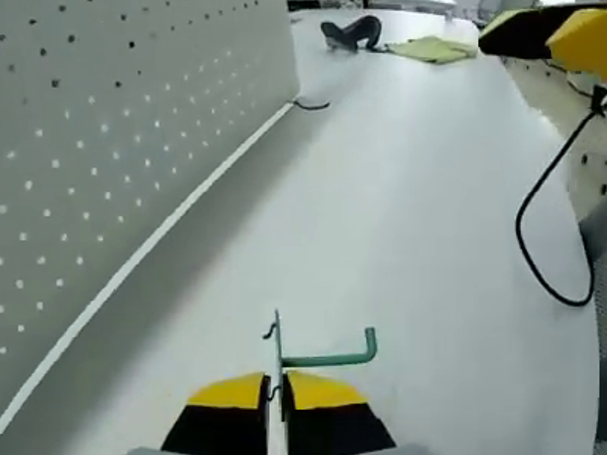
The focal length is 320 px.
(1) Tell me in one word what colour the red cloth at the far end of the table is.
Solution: Yellow-green
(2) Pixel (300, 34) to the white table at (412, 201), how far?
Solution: 96 centimeters.
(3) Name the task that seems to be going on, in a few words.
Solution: Handling a pegboard hook
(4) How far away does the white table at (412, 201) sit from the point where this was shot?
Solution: 30 centimeters.
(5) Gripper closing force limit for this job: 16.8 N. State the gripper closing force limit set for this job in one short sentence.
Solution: The gripper closing force limit is 16.8 N.
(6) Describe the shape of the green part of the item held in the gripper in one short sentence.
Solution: It is a thin rod with its end bent upward like an L.
